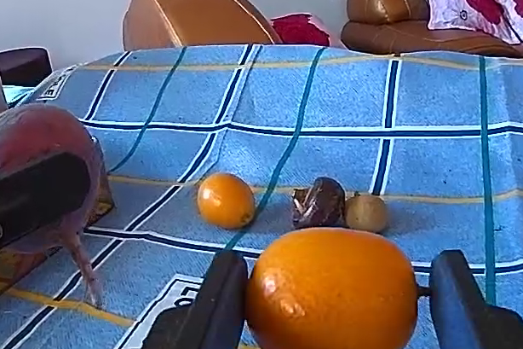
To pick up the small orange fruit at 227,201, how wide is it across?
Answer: 4.1 centimeters
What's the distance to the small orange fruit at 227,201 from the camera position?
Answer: 32.8 centimeters
